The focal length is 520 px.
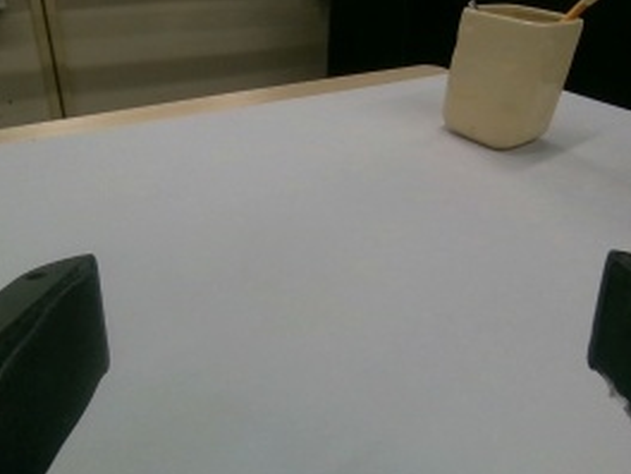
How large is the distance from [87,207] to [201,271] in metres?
0.108

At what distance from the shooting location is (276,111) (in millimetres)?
522

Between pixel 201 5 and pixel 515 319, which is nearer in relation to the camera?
pixel 515 319

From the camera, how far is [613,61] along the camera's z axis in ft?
3.090

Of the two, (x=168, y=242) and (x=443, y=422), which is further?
(x=168, y=242)

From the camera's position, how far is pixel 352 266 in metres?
0.307

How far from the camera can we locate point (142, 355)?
0.767 ft

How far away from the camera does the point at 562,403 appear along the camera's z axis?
0.232 m

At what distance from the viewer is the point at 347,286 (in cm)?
29.0

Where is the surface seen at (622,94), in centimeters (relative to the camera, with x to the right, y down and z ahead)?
(54.6, -25.3, 94.0)

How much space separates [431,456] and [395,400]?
0.093 ft

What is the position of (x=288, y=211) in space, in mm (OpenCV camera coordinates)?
(-19, -17, 355)

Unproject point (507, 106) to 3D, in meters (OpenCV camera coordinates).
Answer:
(0.165, -0.112, 0.453)

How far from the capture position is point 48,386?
7.2 cm

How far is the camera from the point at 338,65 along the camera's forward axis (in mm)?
1562

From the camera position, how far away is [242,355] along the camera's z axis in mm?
239

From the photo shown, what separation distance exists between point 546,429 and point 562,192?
24.9cm

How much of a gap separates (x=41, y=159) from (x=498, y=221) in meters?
0.343

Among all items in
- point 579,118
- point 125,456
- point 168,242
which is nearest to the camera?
point 125,456

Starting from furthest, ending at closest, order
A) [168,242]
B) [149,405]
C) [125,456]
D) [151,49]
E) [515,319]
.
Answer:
[151,49] → [168,242] → [515,319] → [149,405] → [125,456]

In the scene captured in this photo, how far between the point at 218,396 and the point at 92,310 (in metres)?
0.146

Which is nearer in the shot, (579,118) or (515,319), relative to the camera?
(515,319)

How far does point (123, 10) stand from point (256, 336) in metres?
1.471
